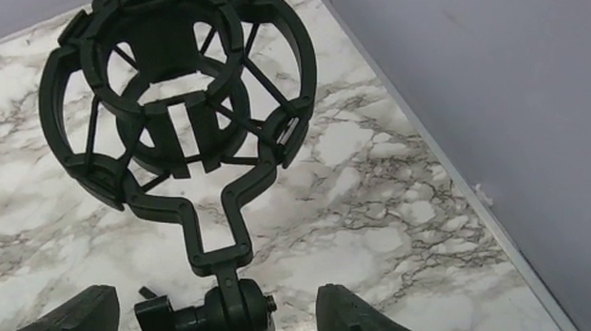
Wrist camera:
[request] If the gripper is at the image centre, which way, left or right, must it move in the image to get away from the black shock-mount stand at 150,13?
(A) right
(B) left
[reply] A
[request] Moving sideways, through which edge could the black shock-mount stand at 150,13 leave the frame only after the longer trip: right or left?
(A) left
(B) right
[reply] B
